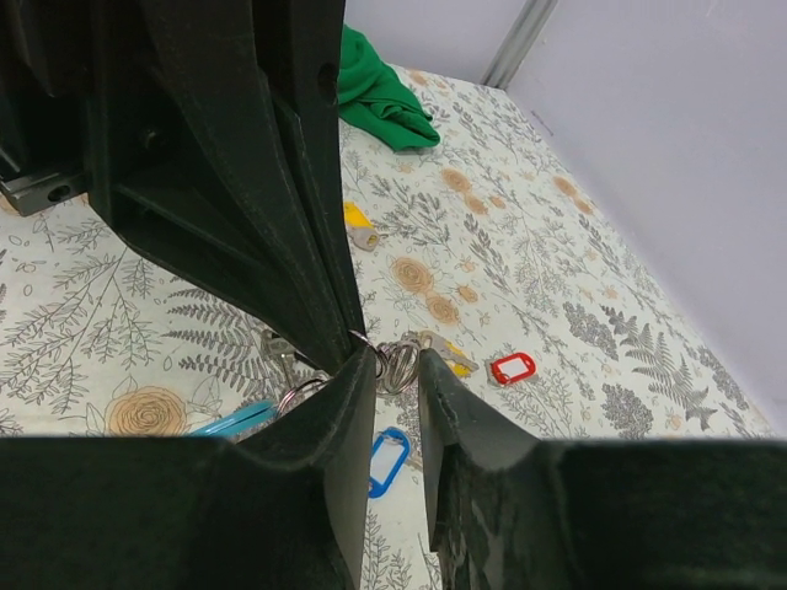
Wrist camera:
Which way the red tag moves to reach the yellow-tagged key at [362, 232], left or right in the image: left.
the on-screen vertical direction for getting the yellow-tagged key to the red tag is down
